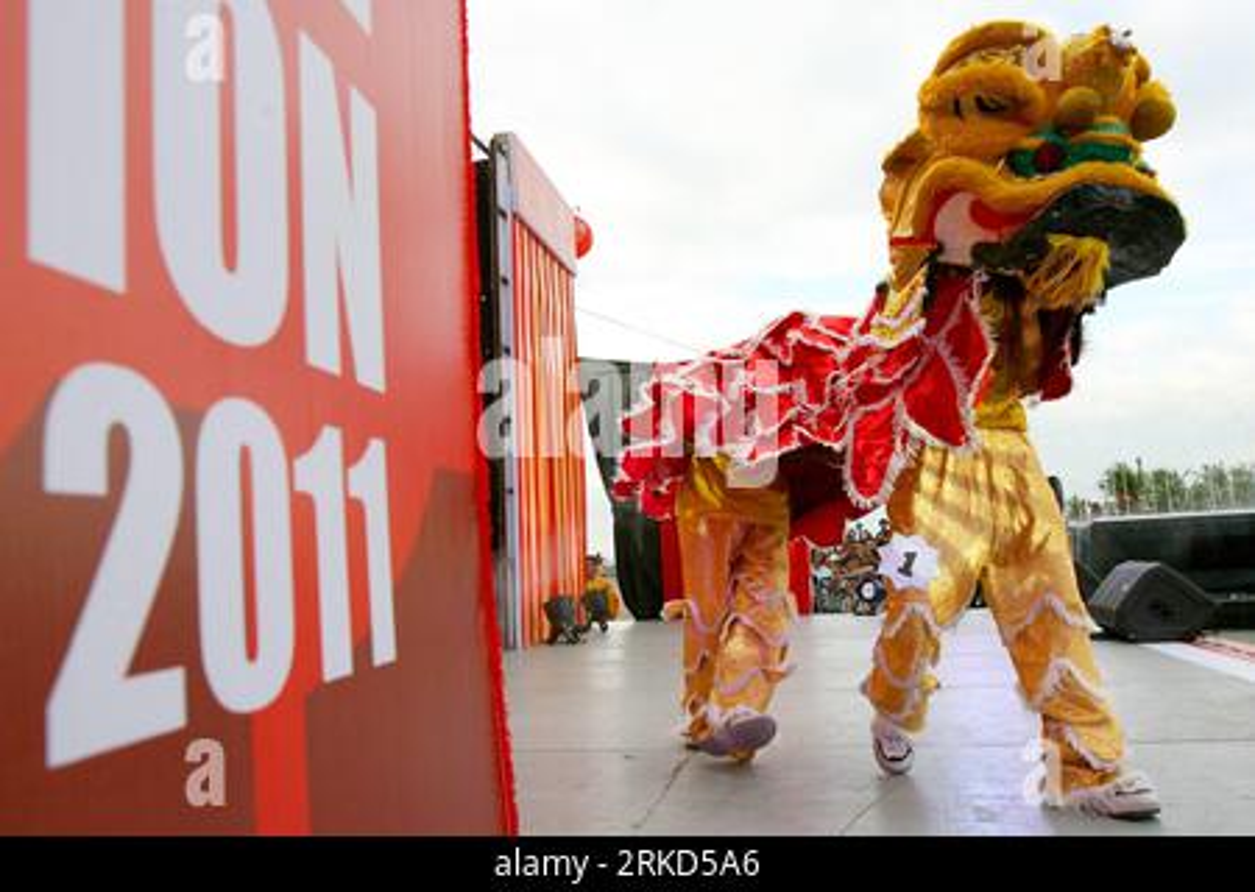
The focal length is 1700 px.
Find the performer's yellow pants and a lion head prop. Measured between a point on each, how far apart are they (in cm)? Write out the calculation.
Performer's yellow pants: pixel (1019, 592), depth ≈ 452.7 cm
Lion head prop: pixel (1036, 165), depth ≈ 431.3 cm
Gap across the image ≈ 109.8 cm
Depth gap = 452.7 - 431.3 = 21.4 cm
Distance = sqrt(gap across the image^2 + depth gap^2) = sqrt(109.8^2 + 21.4^2) = 111.9 cm
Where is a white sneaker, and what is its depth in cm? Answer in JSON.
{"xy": [1119, 798], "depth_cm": 424.5}
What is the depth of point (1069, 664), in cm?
440.3
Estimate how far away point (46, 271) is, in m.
2.474
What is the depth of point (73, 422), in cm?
248.8
